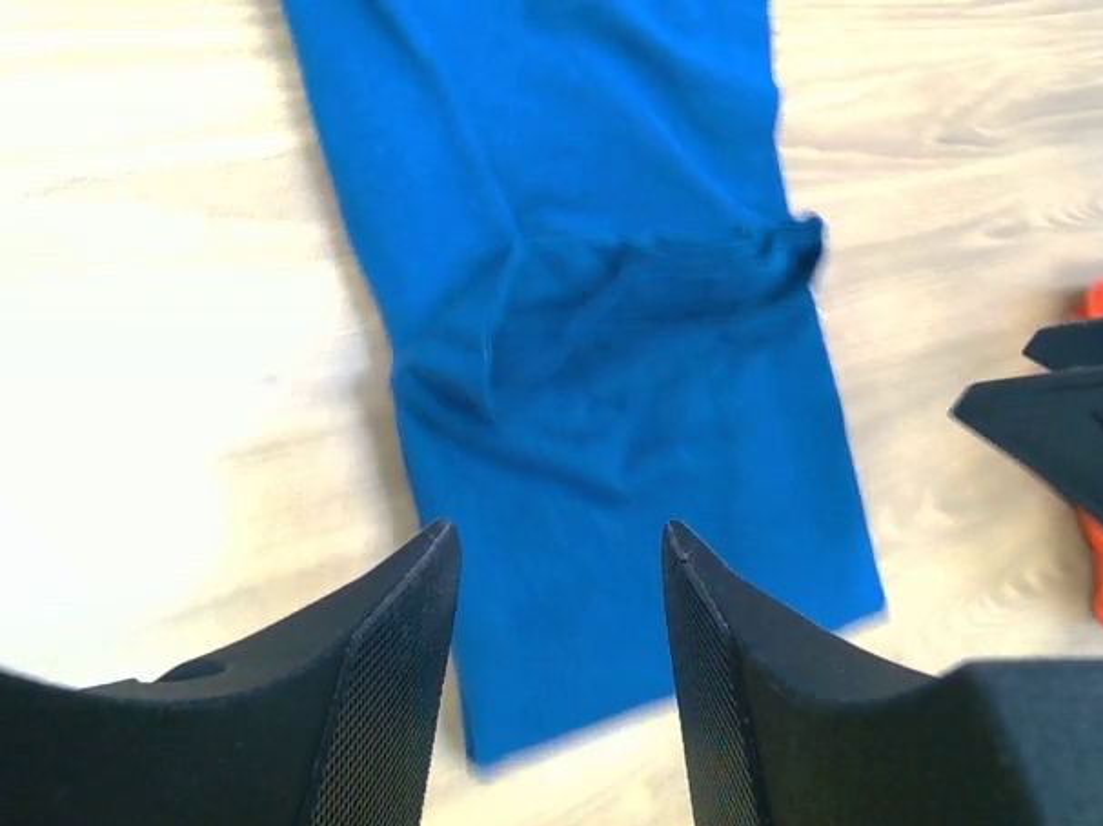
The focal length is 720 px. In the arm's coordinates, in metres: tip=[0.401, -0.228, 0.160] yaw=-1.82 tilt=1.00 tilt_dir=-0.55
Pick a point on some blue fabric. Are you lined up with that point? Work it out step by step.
Blue fabric: at (588, 259)
Spot straight below the gripper: (424, 514)
Offset right in the picture: about 0.058 m
Offset up in the picture: about 0.098 m
Picture right, in the arm's axes = (cos(yaw), sin(yaw)) = (cos(-1.82), sin(-1.82)) = (-0.247, -0.969)
Picture up, in the arm's axes = (-sin(yaw), cos(yaw)) = (0.969, -0.247)
Move = offset right * picture right + offset up * picture up = 0.058 * (-0.247, -0.969) + 0.098 * (0.969, -0.247) = (0.081, -0.080) m
Target = tip + move = (0.401, -0.228) + (0.081, -0.080) = (0.482, -0.308) m
Distance to move = sqrt(0.081^2 + (-0.080)^2) = 0.114 m
Lined up (within 0.02 m)? 0.114 >= 0.02, so no
